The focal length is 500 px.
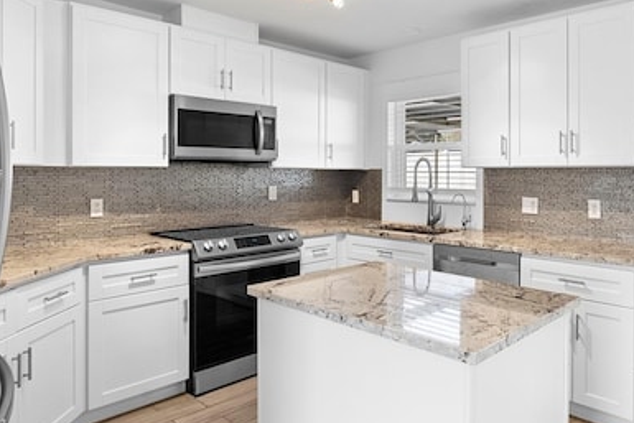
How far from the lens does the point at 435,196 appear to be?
415 centimetres

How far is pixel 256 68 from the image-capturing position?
3.84 meters

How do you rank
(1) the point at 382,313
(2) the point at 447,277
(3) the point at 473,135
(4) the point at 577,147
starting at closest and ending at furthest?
1. (1) the point at 382,313
2. (2) the point at 447,277
3. (4) the point at 577,147
4. (3) the point at 473,135

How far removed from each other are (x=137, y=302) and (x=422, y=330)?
83.8 inches

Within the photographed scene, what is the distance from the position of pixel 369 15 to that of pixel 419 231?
1.69 meters

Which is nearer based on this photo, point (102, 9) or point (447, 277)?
point (447, 277)

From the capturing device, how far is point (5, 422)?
3.78 feet

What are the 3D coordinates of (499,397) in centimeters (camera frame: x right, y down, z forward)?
(52, 52, 140)

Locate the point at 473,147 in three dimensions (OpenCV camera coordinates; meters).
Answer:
(1.13, -0.46, 3.49)

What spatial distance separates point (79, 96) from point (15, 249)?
3.12 feet

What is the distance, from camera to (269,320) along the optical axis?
195 centimetres

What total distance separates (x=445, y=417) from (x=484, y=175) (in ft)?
8.94

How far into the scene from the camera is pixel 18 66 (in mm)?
2774

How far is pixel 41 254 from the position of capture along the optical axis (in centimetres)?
305

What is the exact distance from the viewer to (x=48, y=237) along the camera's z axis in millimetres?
3417

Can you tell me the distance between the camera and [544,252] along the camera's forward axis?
109 inches

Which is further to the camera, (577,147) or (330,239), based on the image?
(330,239)

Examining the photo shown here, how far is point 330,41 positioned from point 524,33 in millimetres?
1767

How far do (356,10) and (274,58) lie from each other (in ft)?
2.65

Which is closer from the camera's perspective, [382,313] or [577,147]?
[382,313]

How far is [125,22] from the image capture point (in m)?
3.23

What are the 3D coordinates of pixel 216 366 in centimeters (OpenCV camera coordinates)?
(-61, 97, 340)

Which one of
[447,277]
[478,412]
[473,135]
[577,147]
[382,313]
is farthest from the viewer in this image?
[473,135]
